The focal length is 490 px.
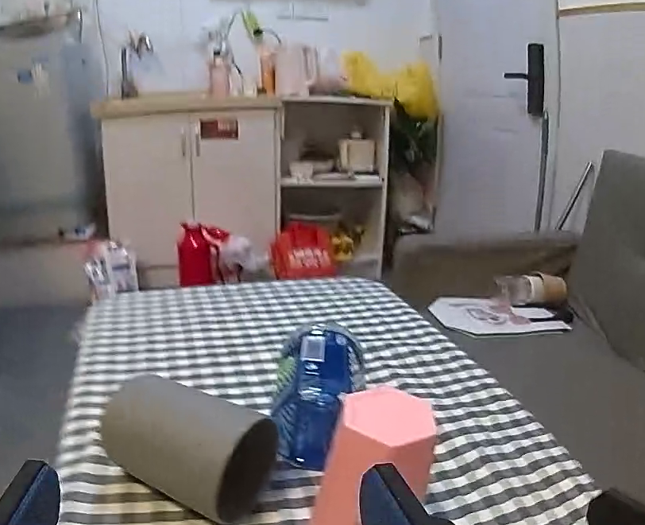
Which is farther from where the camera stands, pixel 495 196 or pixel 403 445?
pixel 495 196

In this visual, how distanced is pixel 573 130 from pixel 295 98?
1099mm

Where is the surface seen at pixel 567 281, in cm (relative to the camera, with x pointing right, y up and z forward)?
(69.1, -2.5, 124.6)

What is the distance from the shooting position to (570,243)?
1247 mm

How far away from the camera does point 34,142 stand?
1614mm

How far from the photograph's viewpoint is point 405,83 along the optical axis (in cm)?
211.9

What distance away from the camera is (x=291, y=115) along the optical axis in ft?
7.02

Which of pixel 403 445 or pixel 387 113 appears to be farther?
pixel 387 113

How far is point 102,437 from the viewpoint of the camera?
27.3 cm

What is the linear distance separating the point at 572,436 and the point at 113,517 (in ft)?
2.37

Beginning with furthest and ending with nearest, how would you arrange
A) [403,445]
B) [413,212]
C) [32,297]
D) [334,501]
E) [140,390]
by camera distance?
[413,212] > [32,297] > [140,390] > [334,501] > [403,445]

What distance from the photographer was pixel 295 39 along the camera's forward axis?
7.275 ft

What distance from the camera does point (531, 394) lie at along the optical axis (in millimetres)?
821

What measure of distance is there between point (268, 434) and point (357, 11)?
2.39m

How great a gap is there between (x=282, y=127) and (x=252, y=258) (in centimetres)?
55.5

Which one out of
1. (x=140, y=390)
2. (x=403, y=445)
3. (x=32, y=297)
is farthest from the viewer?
(x=32, y=297)

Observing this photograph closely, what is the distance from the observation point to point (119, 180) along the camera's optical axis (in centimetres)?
183.3

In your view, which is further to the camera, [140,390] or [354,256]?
[354,256]

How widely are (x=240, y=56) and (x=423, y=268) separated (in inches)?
60.13

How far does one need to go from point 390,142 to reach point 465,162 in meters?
0.36

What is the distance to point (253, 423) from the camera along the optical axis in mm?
260

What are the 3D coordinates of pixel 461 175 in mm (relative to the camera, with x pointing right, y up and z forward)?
(630, 398, 2120)

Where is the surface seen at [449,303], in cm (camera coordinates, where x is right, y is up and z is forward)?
(31.2, -9.1, 117.0)
